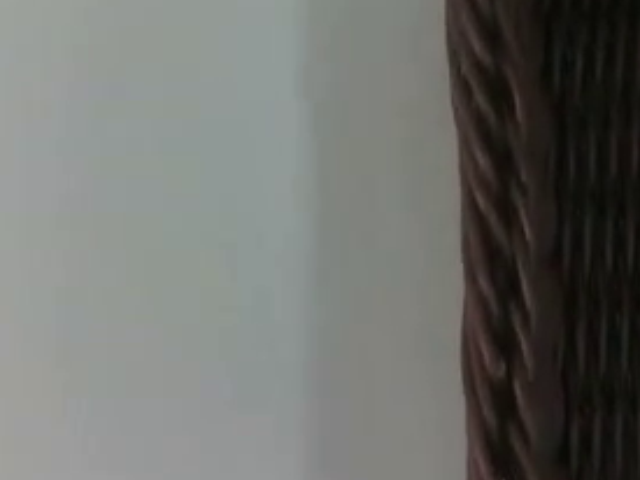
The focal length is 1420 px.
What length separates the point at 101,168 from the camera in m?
0.35

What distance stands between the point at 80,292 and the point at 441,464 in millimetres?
95

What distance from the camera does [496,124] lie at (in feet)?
0.97

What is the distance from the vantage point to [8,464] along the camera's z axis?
332 mm

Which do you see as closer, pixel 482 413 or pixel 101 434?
pixel 482 413

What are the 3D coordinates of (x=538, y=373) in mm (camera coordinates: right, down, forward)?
(44, 27, 285)

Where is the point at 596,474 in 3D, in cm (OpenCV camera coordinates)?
(6.6, 5.6, 33.9)

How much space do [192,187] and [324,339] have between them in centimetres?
4.9

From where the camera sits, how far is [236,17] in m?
0.36

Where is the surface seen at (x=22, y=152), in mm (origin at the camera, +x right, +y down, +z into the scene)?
(-71, -21, 350)

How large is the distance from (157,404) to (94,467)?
0.02 m

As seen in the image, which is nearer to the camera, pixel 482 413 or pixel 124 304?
pixel 482 413

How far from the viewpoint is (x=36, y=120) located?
0.35 meters

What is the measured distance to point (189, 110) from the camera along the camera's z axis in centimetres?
35.6

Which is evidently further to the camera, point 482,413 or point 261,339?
point 261,339

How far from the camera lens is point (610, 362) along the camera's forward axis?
34.7cm

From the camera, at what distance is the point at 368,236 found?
35.2 cm

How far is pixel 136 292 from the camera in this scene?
1.128 ft

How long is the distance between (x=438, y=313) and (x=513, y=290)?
6.2 cm

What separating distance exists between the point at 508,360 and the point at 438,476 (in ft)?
0.21

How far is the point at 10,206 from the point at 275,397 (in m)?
0.08
